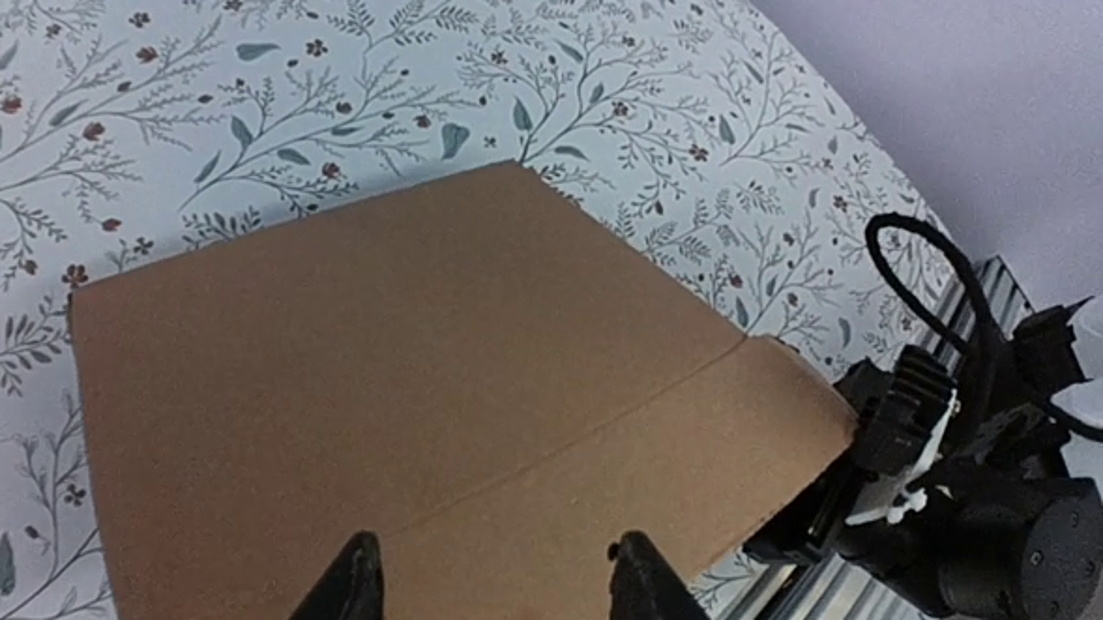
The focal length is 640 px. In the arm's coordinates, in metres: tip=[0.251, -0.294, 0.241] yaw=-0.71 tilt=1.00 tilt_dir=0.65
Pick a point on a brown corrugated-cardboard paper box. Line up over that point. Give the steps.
Brown corrugated-cardboard paper box: pixel (439, 366)
Spot straight below the gripper: (406, 568)
Offset right in the picture ≈ 0.016 m
Offset up in the picture ≈ 0.077 m
Picture right, in the arm's axes = (cos(yaw), sin(yaw)) = (cos(-0.71), sin(-0.71)) = (0.758, -0.652)
Picture up, in the arm's axes = (-sin(yaw), cos(yaw)) = (0.652, 0.758)
Move = offset right × picture right + offset up × picture up = 0.016 × (0.758, -0.652) + 0.077 × (0.652, 0.758) = (0.062, 0.048) m
New position = tip + move = (0.251, -0.294) + (0.062, 0.048) = (0.313, -0.246) m
Distance to move = √(0.062² + 0.048²) = 0.078 m
Lined up before the move (within 0.02 m)? 0.078 ≥ 0.02, so no
